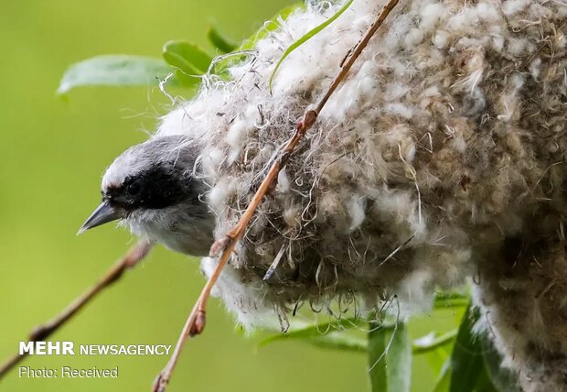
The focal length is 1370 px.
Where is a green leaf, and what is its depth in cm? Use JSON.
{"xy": [113, 71], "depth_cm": 34.8}
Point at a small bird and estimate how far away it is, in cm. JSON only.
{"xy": [157, 195], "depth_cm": 31.6}
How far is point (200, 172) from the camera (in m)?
0.305
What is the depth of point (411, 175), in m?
0.277
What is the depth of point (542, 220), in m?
0.293
